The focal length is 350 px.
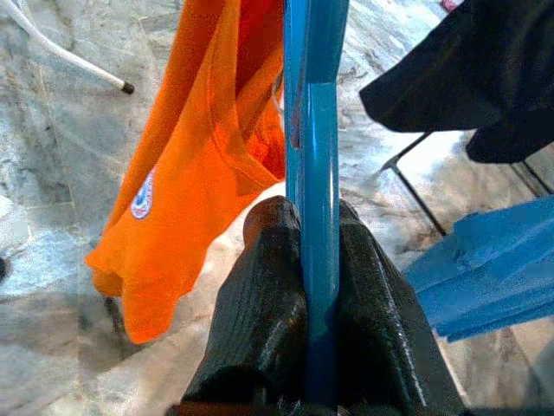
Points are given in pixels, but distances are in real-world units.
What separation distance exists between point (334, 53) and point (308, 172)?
0.021 metres

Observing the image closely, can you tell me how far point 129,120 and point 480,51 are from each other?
0.819 metres

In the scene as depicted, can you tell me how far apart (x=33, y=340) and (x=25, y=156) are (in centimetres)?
40.8

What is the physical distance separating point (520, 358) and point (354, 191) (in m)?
0.707

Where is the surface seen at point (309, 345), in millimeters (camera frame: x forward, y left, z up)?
(60, -5, -24)

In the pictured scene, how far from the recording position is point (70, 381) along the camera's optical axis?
64.5 centimetres

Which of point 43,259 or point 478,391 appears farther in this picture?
point 478,391

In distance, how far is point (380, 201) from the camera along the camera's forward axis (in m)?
1.156

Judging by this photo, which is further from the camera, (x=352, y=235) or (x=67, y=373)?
(x=67, y=373)

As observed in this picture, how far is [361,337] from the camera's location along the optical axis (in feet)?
0.180

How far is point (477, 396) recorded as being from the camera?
0.945 meters

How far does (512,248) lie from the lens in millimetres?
542

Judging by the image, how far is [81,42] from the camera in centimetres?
100.8

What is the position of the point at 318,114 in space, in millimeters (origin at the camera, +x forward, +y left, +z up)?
(62, -7, 16)

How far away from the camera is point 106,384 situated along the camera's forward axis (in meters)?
0.663

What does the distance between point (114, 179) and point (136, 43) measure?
498 millimetres

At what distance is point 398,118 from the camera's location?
65.2 centimetres

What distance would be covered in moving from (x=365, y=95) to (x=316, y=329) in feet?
2.078

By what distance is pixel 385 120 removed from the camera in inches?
26.08

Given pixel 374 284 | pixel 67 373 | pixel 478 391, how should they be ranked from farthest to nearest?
1. pixel 478 391
2. pixel 67 373
3. pixel 374 284

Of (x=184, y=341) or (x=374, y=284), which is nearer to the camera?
(x=374, y=284)

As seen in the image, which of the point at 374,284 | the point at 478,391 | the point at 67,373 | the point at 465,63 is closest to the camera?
the point at 374,284

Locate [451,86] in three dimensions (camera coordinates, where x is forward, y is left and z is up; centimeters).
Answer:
(57.0, -28.4, 19.2)
